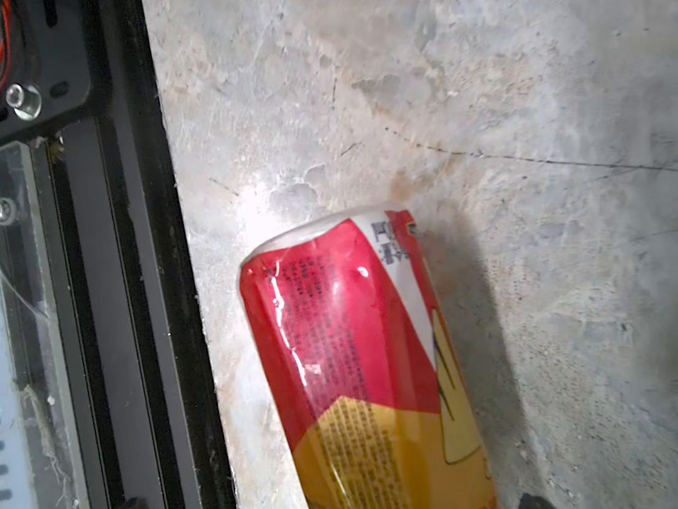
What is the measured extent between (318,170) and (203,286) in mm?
68

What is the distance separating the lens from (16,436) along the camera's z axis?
190 millimetres

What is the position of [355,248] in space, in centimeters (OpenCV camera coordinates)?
(0.4, -0.1, 10.9)

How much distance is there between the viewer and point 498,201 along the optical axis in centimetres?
15.9

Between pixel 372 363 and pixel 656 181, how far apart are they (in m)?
0.120

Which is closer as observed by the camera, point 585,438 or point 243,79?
point 585,438

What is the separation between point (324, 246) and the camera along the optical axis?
11.0cm

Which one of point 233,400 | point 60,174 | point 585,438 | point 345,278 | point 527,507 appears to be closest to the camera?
point 527,507

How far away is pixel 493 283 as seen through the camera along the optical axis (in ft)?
0.514

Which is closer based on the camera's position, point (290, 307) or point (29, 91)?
point (290, 307)

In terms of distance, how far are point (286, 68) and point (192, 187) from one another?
6.2 cm

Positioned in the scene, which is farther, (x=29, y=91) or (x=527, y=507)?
(x=29, y=91)

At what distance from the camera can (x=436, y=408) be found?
0.355 feet

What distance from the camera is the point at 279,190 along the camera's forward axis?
177mm

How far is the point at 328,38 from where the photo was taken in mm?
177

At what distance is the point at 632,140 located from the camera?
0.151 m

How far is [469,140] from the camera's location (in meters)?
0.163

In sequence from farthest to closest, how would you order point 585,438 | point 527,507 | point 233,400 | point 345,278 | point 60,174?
point 60,174 > point 233,400 > point 585,438 > point 345,278 > point 527,507

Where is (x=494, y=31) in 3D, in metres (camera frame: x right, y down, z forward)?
(0.058, -0.078, 0.164)

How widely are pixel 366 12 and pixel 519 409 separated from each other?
0.512 ft

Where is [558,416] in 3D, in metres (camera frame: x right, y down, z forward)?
(0.079, 0.055, 0.149)

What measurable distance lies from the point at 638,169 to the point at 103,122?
0.719 feet

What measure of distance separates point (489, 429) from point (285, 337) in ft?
0.297
